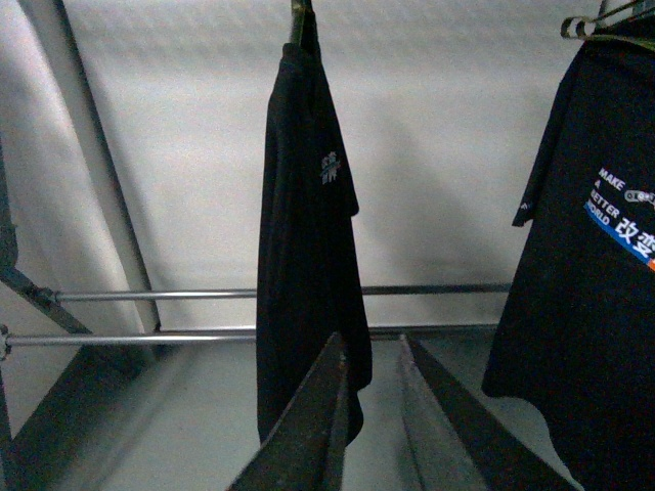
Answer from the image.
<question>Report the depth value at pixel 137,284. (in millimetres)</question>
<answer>1587 mm.</answer>
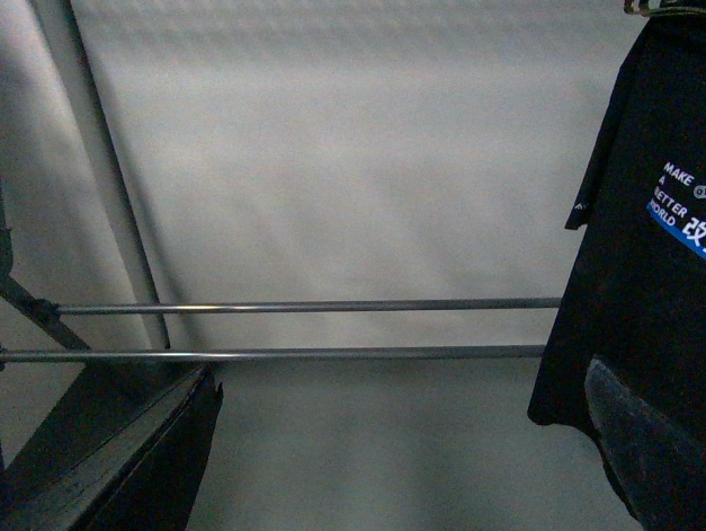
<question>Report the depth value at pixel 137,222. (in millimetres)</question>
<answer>1309 mm.</answer>
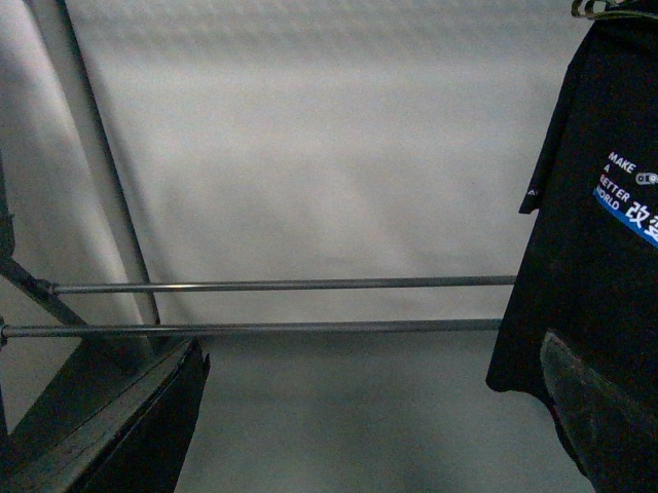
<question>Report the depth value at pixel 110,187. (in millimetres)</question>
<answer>1358 mm.</answer>
